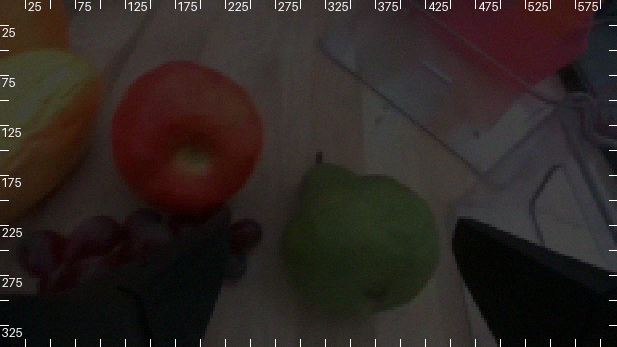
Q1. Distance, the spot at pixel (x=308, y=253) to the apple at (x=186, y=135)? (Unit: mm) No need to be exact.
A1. 76 millimeters

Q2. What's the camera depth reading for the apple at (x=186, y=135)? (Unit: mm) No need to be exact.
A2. 139 millimeters

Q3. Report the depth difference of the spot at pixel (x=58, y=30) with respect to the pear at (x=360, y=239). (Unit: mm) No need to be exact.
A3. 47 millimeters

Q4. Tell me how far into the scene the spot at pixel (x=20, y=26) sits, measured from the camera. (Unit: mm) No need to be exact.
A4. 157 millimeters

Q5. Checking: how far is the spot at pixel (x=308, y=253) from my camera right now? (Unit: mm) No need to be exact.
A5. 136 millimeters

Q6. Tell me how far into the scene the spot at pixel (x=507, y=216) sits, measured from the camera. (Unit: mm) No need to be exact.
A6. 255 millimeters

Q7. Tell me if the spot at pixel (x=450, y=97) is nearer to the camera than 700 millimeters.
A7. yes

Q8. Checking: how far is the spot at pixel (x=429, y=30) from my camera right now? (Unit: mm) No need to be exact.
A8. 375 millimeters

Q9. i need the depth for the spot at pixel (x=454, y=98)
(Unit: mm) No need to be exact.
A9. 321 millimeters

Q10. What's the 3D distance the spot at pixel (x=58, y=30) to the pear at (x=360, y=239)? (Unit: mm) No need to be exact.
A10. 206 millimeters

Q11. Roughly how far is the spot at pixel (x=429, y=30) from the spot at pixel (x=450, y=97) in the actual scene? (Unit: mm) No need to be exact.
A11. 112 millimeters

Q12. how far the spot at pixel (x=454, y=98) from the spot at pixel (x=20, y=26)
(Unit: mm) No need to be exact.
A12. 341 millimeters

